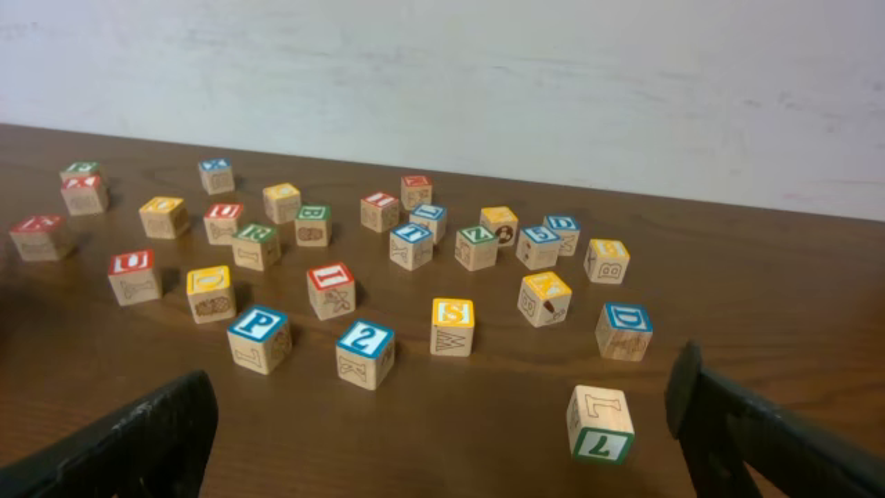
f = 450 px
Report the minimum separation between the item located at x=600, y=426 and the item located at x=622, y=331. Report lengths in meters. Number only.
0.06
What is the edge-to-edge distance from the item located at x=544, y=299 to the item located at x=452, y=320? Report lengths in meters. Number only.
0.05
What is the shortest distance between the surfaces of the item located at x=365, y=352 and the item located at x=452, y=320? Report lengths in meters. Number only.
0.03
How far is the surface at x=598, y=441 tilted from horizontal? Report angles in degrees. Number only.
89
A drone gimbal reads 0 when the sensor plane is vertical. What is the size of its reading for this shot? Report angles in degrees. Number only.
33
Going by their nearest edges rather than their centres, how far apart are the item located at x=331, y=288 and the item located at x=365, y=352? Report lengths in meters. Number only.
0.05
